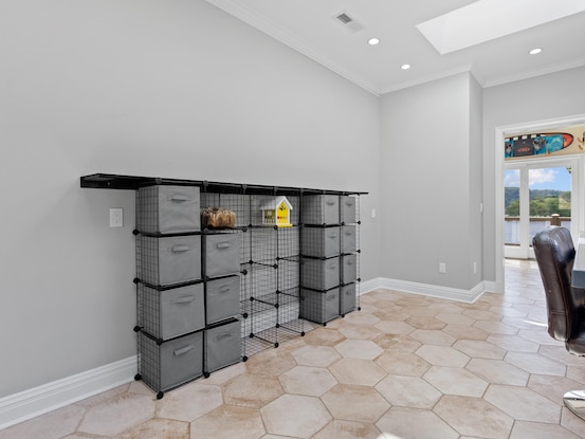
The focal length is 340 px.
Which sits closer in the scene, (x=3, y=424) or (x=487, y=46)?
(x=3, y=424)

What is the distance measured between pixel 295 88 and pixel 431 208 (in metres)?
2.16

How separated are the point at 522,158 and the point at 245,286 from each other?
267 inches

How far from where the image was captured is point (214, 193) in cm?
257

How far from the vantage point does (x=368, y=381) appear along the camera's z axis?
2.08 m

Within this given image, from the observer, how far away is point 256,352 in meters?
2.52

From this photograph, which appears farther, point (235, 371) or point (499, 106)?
point (499, 106)

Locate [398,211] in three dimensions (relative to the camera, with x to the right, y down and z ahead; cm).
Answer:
(138, -11, 433)

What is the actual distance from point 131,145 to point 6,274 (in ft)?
3.12

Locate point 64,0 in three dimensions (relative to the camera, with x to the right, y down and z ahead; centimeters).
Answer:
(-125, -120, 192)

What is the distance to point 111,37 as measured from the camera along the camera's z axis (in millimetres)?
2090

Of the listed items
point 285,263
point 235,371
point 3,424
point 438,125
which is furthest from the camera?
point 438,125

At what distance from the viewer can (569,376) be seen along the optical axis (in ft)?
6.77

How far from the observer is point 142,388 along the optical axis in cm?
206

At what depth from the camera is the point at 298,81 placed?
3.34 m

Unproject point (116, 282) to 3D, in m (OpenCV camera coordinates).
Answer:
(-1.07, 0.39, 2.12)

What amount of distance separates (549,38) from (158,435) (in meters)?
4.43

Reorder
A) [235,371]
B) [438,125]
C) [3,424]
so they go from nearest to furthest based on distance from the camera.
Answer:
1. [3,424]
2. [235,371]
3. [438,125]

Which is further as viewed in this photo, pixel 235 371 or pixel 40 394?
pixel 235 371

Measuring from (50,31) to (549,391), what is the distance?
3.45 meters

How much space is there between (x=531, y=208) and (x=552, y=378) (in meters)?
6.41

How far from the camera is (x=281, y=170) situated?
316cm

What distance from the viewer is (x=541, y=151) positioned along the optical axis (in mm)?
6513
